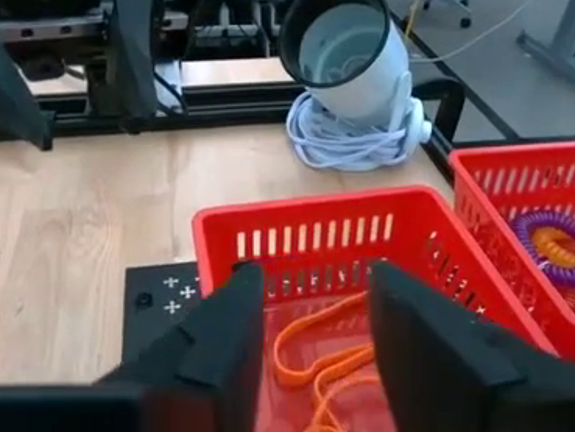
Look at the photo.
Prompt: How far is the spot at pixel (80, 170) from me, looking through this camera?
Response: Roughly 53.3cm.

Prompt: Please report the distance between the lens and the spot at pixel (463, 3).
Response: Its depth is about 321.8cm.

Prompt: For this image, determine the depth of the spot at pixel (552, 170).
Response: Close to 27.5cm.

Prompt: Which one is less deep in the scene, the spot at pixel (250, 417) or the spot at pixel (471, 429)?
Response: It looks like the spot at pixel (471, 429) is nearer.

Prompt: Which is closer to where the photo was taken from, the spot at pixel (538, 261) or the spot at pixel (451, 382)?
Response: It looks like the spot at pixel (451, 382) is nearer.

